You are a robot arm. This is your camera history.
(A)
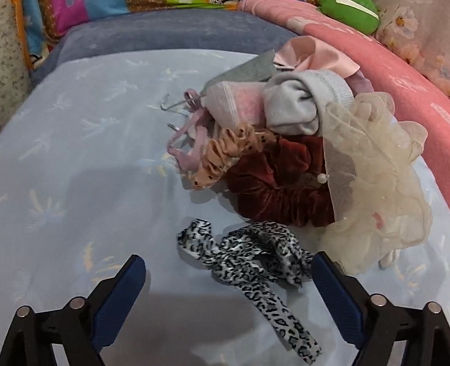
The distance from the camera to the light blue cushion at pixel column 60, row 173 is seventeen centimetres.
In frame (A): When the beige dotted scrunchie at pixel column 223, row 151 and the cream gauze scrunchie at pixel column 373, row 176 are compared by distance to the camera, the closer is the cream gauze scrunchie.
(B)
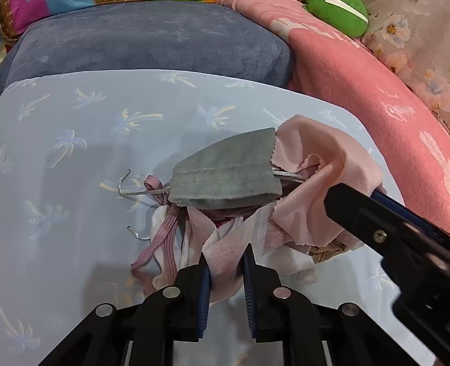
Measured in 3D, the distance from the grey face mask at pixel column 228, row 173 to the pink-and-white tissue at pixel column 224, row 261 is six centimetres.
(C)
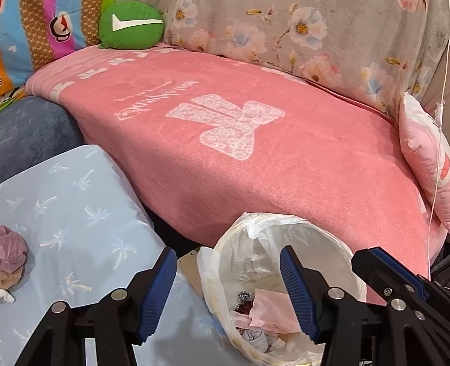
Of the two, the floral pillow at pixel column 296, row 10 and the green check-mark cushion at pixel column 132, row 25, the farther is the green check-mark cushion.
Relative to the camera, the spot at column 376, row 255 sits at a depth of twelve centimetres.
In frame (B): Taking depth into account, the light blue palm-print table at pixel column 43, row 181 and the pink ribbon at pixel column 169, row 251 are fourteen centimetres apart.
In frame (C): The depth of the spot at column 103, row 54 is eighty centimetres.
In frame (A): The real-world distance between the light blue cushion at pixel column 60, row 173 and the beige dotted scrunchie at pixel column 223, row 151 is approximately sixteen centimetres.
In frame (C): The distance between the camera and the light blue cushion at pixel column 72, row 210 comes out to thirty-one centimetres.
